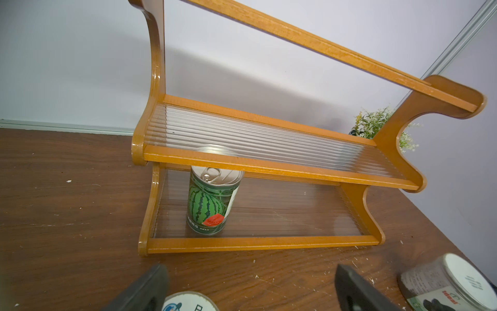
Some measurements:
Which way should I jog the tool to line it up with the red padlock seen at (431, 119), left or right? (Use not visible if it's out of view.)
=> not visible
Point to a can. (Use not visible if it's out of view.)
=> (206, 207)
